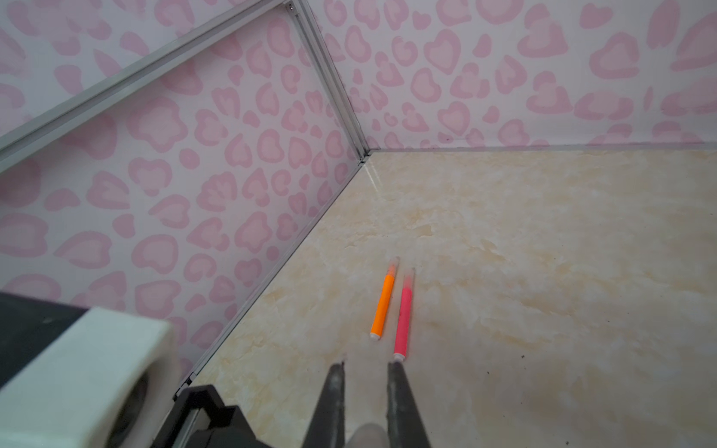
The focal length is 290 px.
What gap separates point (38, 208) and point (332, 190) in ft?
1.823

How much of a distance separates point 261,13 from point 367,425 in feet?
2.229

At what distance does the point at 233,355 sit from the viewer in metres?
0.515

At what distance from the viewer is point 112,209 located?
0.476m

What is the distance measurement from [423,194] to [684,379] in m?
0.411

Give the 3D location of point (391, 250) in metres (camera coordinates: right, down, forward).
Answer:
(0.060, 0.044, 0.521)

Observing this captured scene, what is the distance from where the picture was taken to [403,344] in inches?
15.22

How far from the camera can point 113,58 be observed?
1.469 ft

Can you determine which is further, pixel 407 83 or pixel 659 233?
pixel 407 83

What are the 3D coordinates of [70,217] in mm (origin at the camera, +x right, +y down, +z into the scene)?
(-435, -9, 441)

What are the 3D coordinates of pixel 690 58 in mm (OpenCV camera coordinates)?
(442, -207, 373)

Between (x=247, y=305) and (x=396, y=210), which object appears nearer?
(x=396, y=210)

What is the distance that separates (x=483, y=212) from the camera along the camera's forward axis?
488mm

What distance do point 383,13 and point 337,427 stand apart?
2.158 ft

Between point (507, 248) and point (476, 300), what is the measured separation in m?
0.092

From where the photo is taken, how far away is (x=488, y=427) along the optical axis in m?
0.299

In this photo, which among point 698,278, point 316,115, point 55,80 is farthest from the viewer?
point 316,115

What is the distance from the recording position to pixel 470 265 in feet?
1.420

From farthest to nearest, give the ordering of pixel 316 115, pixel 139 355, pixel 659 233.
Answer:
pixel 316 115
pixel 659 233
pixel 139 355

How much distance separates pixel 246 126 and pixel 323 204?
274mm

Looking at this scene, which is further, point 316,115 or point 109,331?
point 316,115

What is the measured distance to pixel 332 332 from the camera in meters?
0.459

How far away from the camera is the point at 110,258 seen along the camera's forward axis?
48.4 cm
